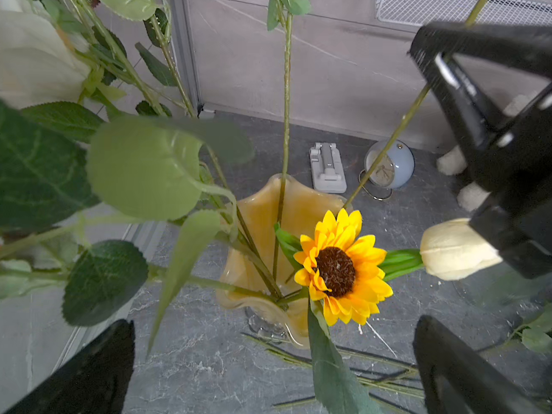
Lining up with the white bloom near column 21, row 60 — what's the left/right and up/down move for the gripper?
Left: 13.9 cm, up: 7.0 cm.
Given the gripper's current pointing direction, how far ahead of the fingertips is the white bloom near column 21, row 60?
Approximately 10.4 cm.
